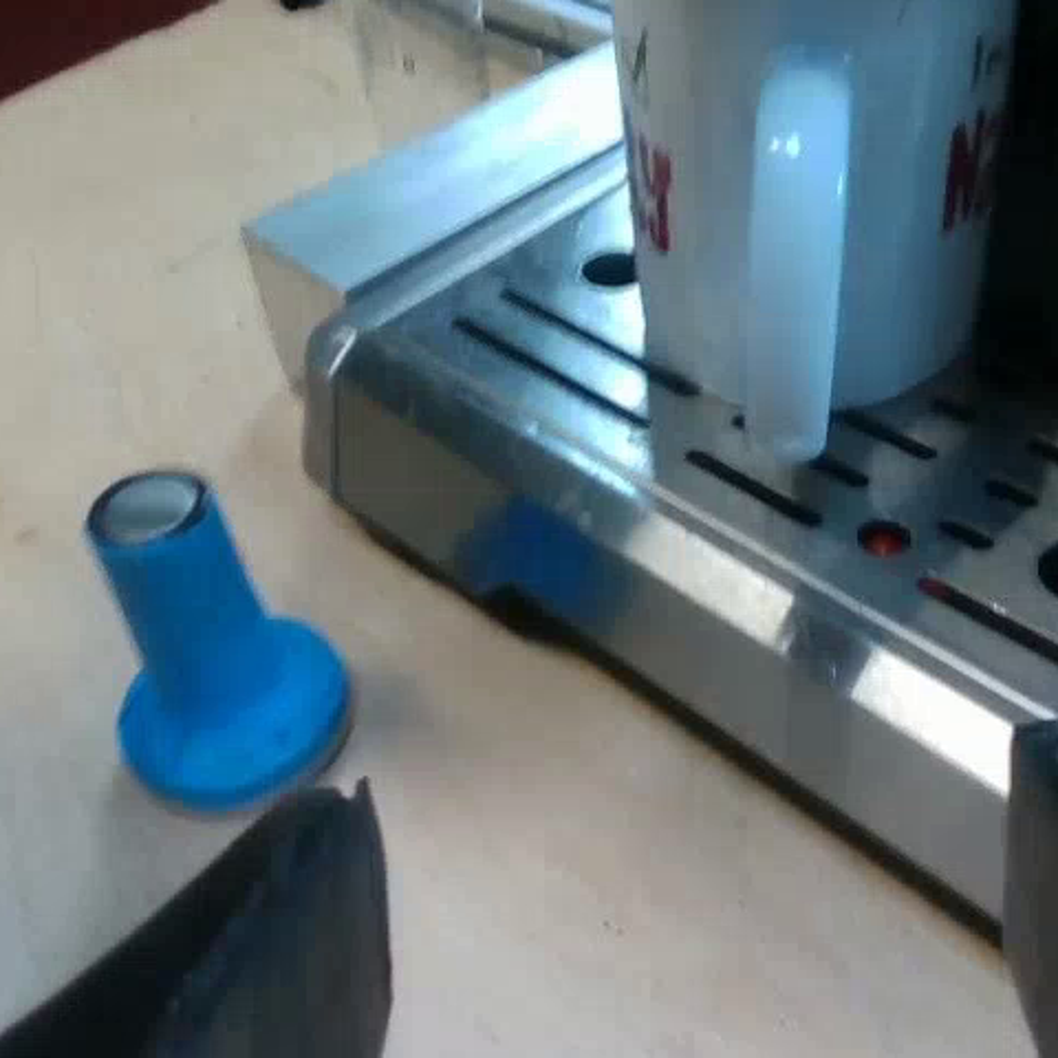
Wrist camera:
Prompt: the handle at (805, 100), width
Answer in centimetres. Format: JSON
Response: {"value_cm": 1.5}

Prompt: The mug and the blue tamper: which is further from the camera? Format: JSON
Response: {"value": "blue tamper"}

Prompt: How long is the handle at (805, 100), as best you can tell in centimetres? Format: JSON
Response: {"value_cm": 7.1}

